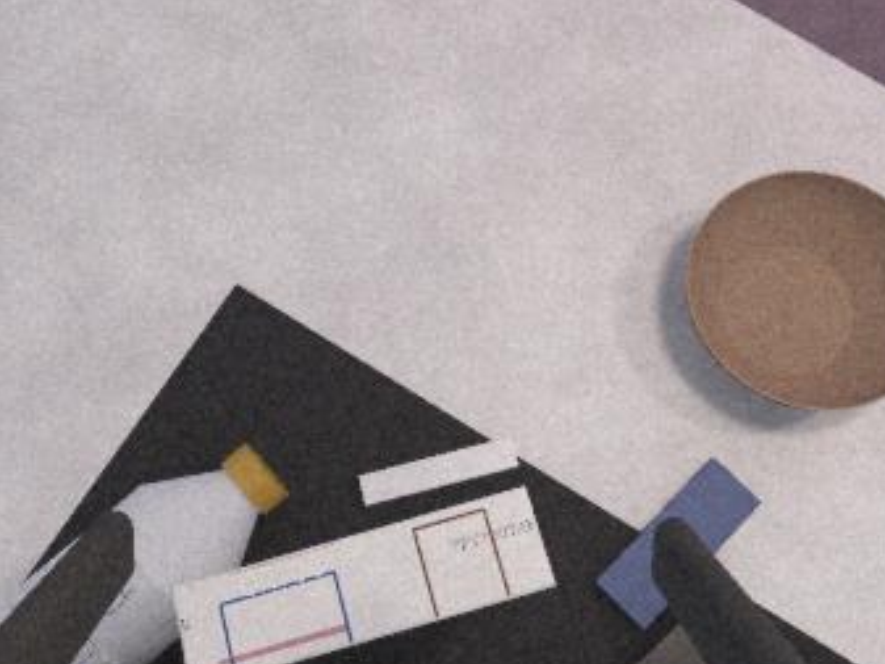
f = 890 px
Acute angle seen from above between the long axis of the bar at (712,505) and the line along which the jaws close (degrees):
45 degrees
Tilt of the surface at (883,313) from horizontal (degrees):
48 degrees
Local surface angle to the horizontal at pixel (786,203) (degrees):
56 degrees
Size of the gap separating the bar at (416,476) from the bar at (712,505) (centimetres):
6 centimeters
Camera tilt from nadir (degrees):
15 degrees
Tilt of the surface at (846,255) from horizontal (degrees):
44 degrees
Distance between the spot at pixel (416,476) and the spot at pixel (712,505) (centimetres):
14 centimeters
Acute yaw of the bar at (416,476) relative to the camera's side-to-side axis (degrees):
15 degrees
